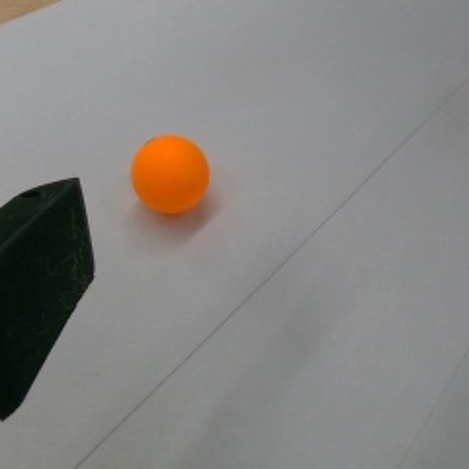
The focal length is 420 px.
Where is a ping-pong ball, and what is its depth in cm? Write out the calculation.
Location: (170, 169)
Edges: (142, 146), (199, 203)
Size in the image = sqrt((199 - 142)^2 + (203 - 146)^2) = 81 px
Real size: about 3.9 cm
Distance from the camera = focal length * real size / size in the image = 420 * 3.9 / 81 = 20.2 cm
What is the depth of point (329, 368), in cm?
18.3
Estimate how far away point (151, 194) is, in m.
0.206
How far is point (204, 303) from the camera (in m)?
0.198
